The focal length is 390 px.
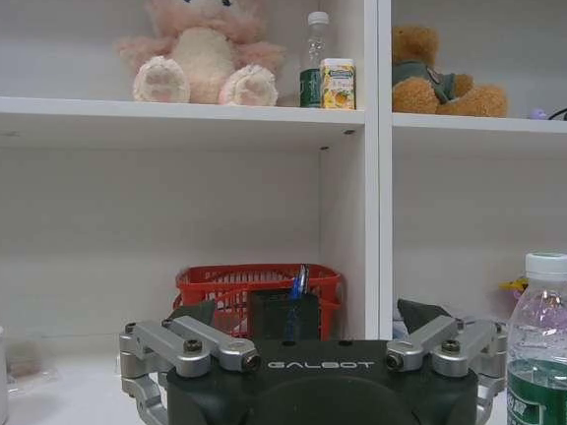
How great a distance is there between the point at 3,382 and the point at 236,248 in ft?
1.292

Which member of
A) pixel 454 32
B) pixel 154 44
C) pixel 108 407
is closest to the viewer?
pixel 108 407

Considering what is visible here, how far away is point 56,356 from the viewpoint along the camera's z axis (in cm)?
57.0

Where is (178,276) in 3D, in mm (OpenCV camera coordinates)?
(-158, 97, 581)

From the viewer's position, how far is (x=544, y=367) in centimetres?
28.4

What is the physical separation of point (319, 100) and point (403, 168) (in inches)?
10.80

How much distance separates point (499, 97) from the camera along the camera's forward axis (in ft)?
1.888

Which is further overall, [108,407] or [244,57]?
[244,57]

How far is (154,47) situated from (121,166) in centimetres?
21.7

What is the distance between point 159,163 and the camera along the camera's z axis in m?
0.692

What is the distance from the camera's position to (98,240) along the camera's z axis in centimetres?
67.5

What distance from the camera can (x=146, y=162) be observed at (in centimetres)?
68.8

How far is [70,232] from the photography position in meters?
0.668

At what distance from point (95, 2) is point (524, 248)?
3.154 feet

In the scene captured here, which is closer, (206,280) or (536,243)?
(206,280)

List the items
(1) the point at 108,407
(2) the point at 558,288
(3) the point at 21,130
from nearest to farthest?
(2) the point at 558,288
(1) the point at 108,407
(3) the point at 21,130

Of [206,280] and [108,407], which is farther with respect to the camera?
[206,280]

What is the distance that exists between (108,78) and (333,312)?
0.551m

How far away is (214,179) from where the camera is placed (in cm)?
70.7

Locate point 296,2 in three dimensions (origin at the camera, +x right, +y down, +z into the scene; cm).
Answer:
(2.5, -39.7, 73.1)

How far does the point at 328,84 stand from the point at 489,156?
0.434 metres

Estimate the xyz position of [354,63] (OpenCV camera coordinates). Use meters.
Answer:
(0.100, -0.209, 0.541)

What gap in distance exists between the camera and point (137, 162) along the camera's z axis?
686 mm
